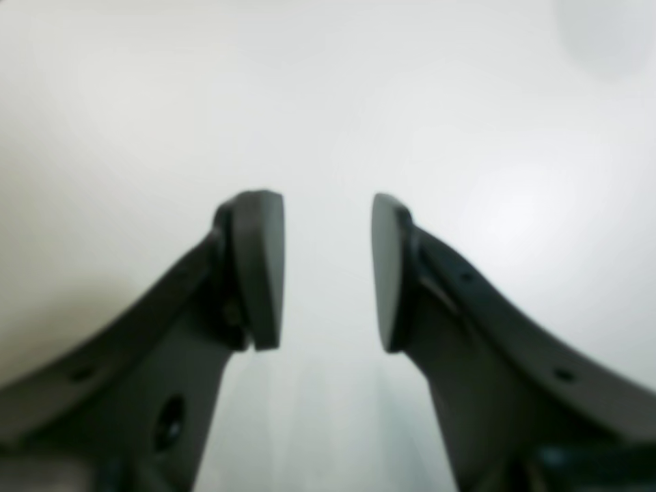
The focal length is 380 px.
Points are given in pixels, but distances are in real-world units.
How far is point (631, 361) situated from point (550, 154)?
12.2 cm

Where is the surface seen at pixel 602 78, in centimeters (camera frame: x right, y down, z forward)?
(16.6, -10.1, 22.6)

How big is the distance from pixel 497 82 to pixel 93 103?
21.7 centimetres

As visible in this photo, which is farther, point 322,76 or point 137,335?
point 322,76

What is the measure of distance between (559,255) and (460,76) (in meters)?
0.115

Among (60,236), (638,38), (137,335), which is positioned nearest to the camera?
(137,335)

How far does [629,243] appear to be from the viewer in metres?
0.212

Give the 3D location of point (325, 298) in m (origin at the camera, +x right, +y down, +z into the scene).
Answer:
(-0.001, 0.026, 0.186)

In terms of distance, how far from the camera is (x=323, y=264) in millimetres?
188

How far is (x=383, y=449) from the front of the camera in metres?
0.181

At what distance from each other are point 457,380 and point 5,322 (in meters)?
0.195

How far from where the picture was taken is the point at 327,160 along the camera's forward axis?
0.195 meters

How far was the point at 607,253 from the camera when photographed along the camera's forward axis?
210 millimetres

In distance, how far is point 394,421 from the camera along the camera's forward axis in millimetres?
183

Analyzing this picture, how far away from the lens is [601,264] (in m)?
0.208

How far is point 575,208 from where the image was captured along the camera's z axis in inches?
8.29

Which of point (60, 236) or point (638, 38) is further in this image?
point (638, 38)

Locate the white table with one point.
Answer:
[325, 102]
